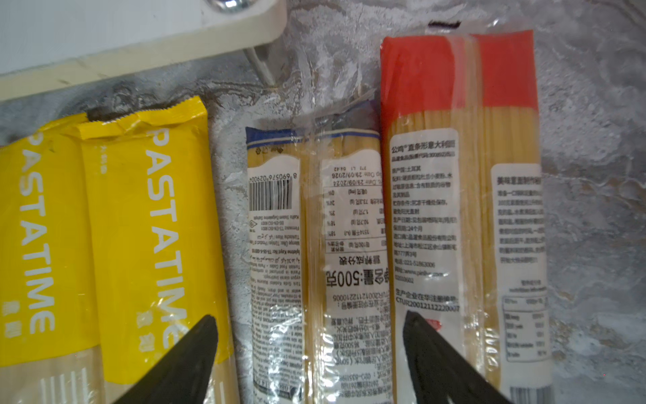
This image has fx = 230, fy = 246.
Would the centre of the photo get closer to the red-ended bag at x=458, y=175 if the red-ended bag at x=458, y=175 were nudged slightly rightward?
no
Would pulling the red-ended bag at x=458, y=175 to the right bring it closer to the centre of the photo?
no
